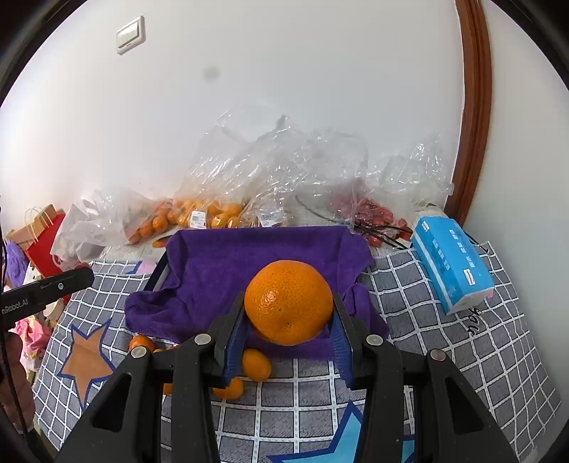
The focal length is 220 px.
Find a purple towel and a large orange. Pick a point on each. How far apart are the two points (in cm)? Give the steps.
Purple towel: at (212, 264), depth ≈ 36.6 cm
Large orange: at (287, 298), depth ≈ 9.0 cm
Difference across the image ≈ 13.3 cm
Depth difference = 36.6 - 9.0 = 27.6 cm
Straight-line distance = sqrt(difference across the image^2 + depth difference^2) = sqrt(13.3^2 + 27.6^2) = 30.6 cm
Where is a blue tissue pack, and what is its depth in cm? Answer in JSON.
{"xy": [461, 279], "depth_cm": 22.2}
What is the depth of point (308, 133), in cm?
41.7
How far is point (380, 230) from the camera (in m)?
0.374
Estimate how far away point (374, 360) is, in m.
0.065
